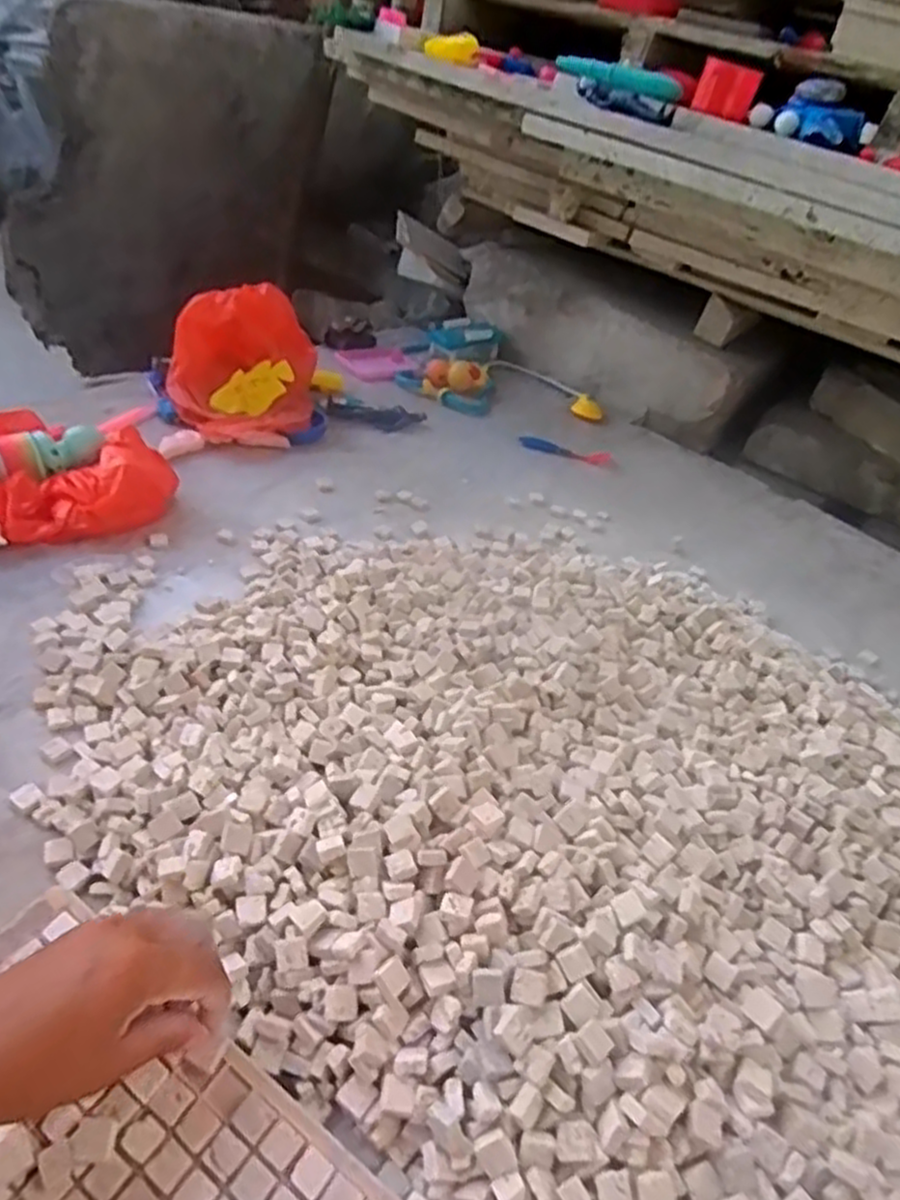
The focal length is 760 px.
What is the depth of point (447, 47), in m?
0.943
